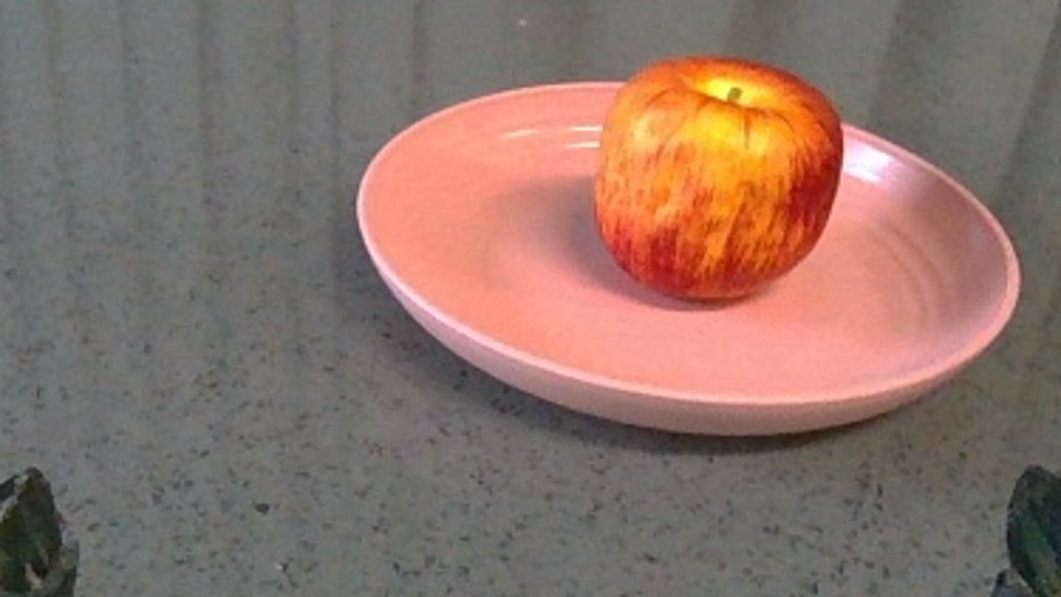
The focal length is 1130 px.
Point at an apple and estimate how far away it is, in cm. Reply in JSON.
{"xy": [717, 168], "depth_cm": 29.9}
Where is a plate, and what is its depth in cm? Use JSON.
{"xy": [473, 202], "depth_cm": 38.3}
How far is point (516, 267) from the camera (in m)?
0.36
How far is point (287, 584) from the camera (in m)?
0.25
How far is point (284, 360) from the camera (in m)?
0.32
